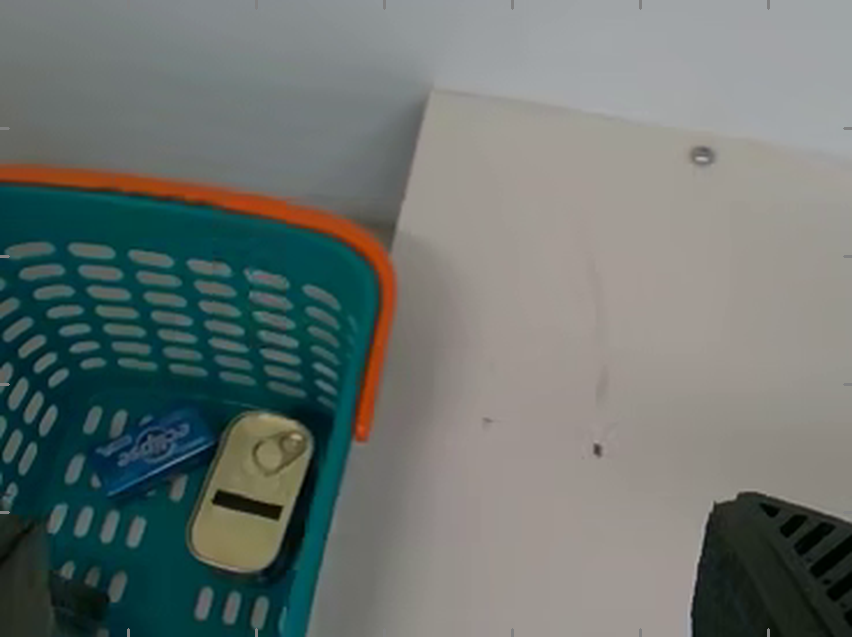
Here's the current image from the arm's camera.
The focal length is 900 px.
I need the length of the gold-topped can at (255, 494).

about 10.4 cm

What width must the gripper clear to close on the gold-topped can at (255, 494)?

about 5.6 cm

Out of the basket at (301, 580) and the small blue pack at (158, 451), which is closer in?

the basket

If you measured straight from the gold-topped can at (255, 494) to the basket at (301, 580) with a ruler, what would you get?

about 18.6 cm

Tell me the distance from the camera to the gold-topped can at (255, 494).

about 54.5 cm

